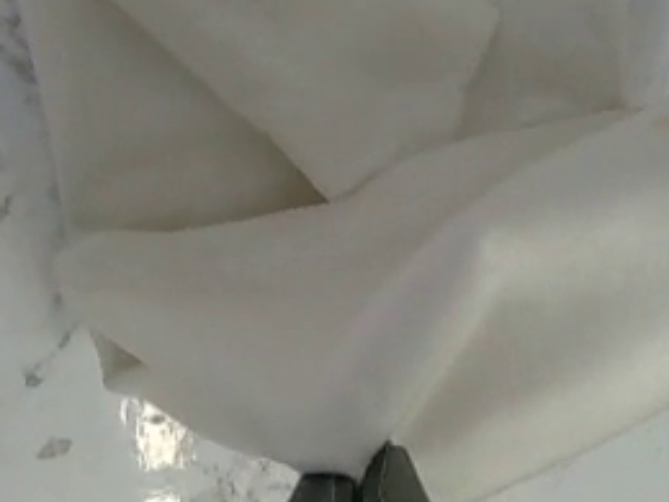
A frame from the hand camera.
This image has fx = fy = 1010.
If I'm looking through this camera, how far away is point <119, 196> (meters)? About 0.309m
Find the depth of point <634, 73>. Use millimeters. About 391mm
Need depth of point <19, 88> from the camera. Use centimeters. About 29.8cm
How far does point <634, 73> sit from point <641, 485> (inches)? About 7.2in
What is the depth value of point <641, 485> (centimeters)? About 44.3cm
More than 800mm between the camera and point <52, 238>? Nope
